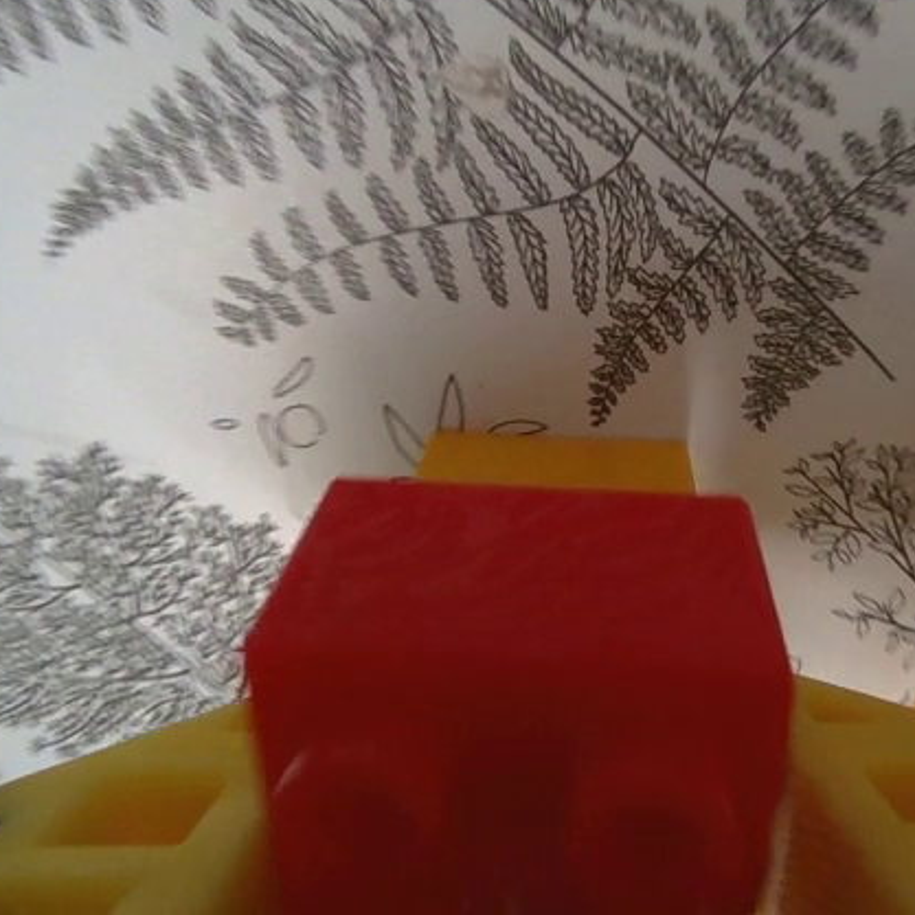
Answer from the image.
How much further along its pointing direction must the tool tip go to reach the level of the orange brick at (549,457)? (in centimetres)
approx. 1.9 centimetres

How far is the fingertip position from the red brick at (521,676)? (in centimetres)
approx. 3.8 centimetres

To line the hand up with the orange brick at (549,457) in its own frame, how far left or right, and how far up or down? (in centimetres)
0.1 centimetres to the right / 2.1 centimetres up

